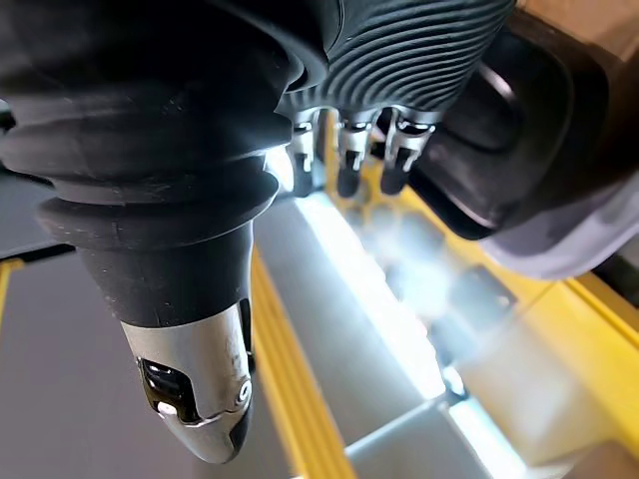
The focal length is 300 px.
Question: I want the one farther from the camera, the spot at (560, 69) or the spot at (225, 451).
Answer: the spot at (560, 69)

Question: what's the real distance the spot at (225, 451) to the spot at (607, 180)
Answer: about 27.8 centimetres

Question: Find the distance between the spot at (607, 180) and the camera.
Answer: about 20.3 centimetres

